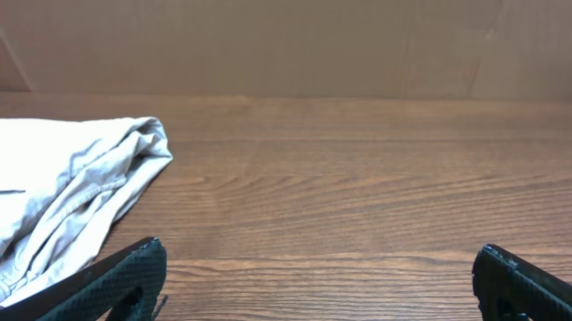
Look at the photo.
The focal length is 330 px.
**Question:** Distance the end effector must still advance to draw level with the pale cloth at (x=81, y=166)?
A: 33.7 centimetres B: 19.6 centimetres
**Answer:** B: 19.6 centimetres

**Question:** Relative to my gripper, is the pale cloth at (x=81, y=166) on the left or the right?
A: left B: right
**Answer:** A: left

